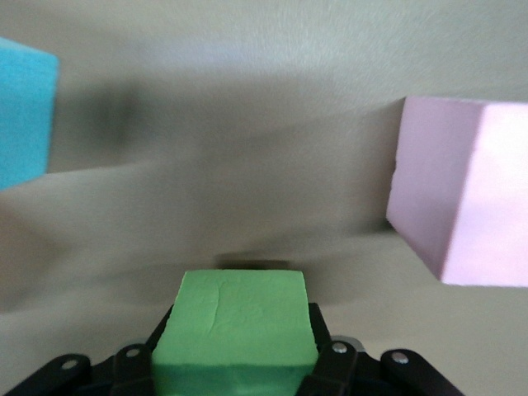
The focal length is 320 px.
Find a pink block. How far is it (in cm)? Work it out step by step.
Position in the image: (459, 190)
Edge pixels: (457, 99), (457, 285)
Apparent span = 285 - 99 = 186 px
Physical span: about 6.4 cm
Distance = focal length * physical span / apparent span = 320 * 6.4 / 186 = 11.0 cm
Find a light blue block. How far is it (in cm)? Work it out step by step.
Position in the image: (23, 110)
Edge pixels: (29, 48), (29, 180)
Apparent span = 180 - 48 = 132 px
Physical span: about 5.9 cm
Distance = focal length * physical span / apparent span = 320 * 5.9 / 132 = 14.3 cm
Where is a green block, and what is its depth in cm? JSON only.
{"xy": [235, 318], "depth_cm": 12.6}
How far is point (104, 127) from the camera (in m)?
0.153
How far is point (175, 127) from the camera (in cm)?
15.3
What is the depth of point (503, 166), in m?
0.097
